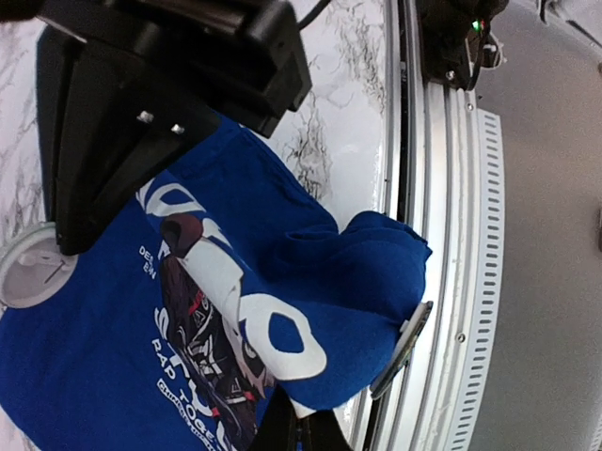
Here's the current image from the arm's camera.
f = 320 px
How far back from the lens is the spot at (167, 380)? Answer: Roughly 25 cm.
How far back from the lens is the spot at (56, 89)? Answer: Roughly 7 cm.
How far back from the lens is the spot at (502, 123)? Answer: Roughly 35 cm.
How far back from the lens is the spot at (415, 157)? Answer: Roughly 33 cm.
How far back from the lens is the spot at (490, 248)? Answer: Roughly 33 cm.
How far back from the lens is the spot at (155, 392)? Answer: Roughly 26 cm.
